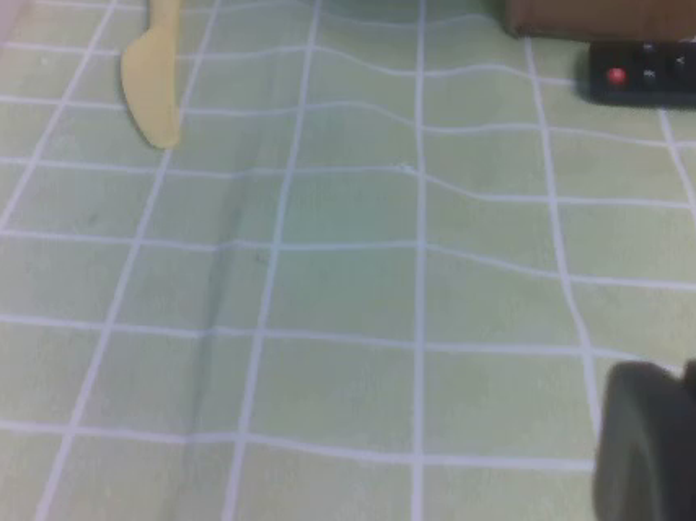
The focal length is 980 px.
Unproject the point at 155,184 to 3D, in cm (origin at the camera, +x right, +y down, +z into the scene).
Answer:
(-7.0, -2.8, 35.4)

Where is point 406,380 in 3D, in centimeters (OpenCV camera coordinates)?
(1.7, 3.5, 28.9)

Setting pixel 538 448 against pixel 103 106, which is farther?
pixel 103 106

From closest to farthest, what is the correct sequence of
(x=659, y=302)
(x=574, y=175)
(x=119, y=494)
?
(x=119, y=494) → (x=659, y=302) → (x=574, y=175)

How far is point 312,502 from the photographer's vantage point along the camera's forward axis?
10.12 inches

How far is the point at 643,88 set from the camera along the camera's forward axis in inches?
15.61

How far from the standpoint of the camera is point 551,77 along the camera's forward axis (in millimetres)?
412

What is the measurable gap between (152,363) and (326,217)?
3.35 inches

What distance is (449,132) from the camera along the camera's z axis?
0.381 meters

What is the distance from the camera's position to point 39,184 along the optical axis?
35.2cm

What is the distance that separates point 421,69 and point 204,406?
0.642ft

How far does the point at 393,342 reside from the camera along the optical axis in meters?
0.300

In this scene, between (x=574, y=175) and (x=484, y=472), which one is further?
(x=574, y=175)

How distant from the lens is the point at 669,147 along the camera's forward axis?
1.237 ft

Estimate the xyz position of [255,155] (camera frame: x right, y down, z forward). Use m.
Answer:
(-0.035, -0.040, 0.367)

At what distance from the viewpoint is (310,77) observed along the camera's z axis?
1.336 feet

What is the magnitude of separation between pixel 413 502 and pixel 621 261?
0.393 ft

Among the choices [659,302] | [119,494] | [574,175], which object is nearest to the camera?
[119,494]

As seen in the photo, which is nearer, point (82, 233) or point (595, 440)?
point (595, 440)

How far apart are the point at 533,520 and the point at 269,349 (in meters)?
0.090

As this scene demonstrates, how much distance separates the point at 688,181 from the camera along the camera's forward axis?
0.362m

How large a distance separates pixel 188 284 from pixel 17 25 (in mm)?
187

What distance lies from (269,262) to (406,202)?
5.7 cm
